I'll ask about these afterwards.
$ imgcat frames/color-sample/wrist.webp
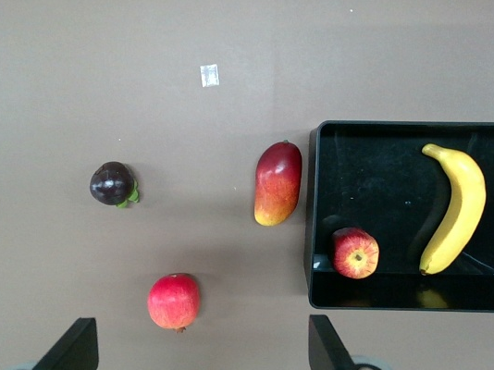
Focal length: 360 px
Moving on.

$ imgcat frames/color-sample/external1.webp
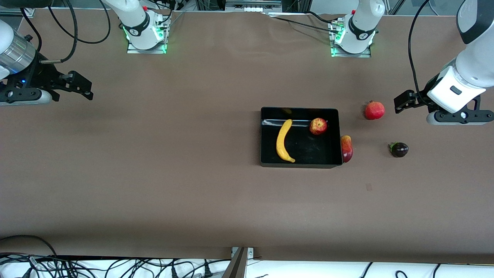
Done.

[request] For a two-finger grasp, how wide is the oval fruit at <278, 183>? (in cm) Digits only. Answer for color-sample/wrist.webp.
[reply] 6.0
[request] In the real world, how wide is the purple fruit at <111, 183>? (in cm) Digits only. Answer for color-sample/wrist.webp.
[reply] 6.5
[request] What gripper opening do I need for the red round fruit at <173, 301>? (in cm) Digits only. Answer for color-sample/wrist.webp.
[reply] 7.7
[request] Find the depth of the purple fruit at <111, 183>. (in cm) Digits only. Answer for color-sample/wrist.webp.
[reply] 49.4
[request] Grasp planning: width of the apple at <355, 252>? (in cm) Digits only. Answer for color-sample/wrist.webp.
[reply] 6.0
